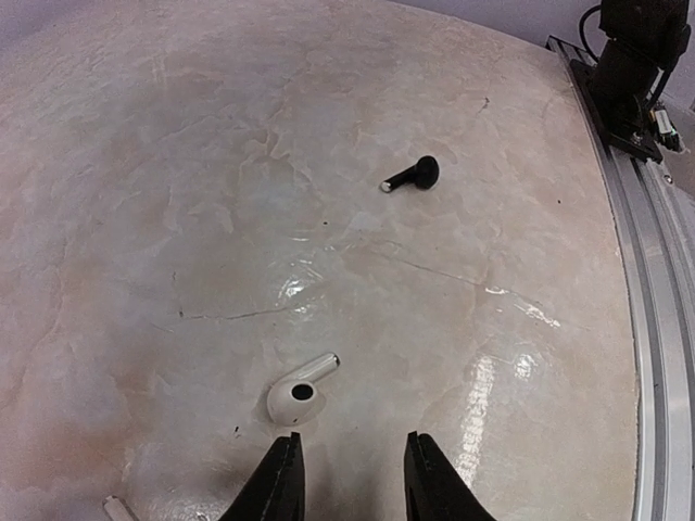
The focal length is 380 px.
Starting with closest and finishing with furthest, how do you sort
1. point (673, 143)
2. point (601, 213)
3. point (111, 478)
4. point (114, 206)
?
point (111, 478)
point (114, 206)
point (601, 213)
point (673, 143)

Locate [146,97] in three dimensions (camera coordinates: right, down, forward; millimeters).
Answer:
(-147, -119, 234)

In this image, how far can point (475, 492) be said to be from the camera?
0.109m

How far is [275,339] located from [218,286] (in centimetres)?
3.3

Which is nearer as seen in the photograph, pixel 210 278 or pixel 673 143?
pixel 210 278

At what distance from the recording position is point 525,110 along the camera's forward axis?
274mm

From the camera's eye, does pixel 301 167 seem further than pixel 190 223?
Yes

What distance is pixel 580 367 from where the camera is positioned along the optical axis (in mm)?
141

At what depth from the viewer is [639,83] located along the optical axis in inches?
10.30

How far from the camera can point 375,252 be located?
0.168m

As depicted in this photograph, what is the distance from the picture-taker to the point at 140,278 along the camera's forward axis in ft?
0.480

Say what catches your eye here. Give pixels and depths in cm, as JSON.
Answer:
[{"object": "black earbud", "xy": [413, 174], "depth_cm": 19.5}, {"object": "white earbud", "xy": [295, 396], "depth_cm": 11.8}, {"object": "metal rail", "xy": [652, 326], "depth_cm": 15.7}]

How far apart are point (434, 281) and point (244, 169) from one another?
112 millimetres

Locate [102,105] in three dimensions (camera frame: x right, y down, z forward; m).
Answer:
(-0.180, -0.114, 0.225)

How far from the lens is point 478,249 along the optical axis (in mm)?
175

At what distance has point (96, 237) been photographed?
0.156 m

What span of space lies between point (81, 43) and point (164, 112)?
244mm

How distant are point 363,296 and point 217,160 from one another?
0.365ft
